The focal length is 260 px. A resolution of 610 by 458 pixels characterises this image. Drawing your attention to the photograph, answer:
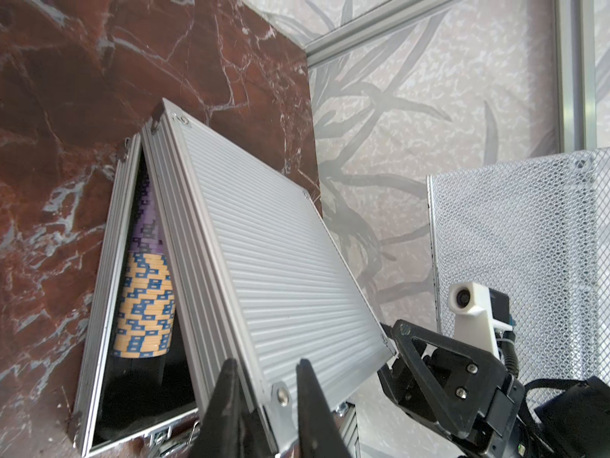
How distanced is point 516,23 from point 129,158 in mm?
533

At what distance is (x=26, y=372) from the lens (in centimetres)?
14.7

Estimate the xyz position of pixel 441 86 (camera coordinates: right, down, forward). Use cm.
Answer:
(22.5, -22.3, 44.7)

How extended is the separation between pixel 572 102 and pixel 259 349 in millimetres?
485

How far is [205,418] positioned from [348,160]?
518mm

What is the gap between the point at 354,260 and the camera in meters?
0.564

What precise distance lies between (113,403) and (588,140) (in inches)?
22.88

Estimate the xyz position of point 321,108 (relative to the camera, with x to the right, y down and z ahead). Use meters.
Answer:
(0.033, -0.240, 0.549)

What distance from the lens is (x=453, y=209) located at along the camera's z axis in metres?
0.460

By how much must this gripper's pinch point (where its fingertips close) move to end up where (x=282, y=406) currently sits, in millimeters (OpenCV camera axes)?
(-1, 14, 3)

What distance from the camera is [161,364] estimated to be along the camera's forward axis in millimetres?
217

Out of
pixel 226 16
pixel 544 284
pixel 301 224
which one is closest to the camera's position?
pixel 301 224

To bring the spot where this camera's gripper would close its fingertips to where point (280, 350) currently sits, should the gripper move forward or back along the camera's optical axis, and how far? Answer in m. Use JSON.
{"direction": "forward", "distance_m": 0.028}

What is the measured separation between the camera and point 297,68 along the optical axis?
0.457 m

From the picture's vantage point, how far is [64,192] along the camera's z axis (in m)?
0.167

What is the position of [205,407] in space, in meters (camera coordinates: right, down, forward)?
(-0.037, 0.062, 0.093)

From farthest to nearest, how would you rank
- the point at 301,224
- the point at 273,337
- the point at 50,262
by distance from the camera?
the point at 301,224, the point at 50,262, the point at 273,337

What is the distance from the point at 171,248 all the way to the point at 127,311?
0.308 ft

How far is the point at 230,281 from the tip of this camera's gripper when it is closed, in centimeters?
4.3

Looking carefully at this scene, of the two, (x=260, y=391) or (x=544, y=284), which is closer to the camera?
(x=260, y=391)

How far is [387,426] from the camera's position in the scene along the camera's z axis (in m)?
0.579

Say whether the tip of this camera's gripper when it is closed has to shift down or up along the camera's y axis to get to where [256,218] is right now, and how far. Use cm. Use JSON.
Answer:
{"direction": "up", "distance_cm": 5.7}

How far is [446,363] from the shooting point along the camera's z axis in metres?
0.237

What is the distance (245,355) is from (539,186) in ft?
1.526

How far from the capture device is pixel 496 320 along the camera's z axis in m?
0.267

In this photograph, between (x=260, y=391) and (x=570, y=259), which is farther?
(x=570, y=259)
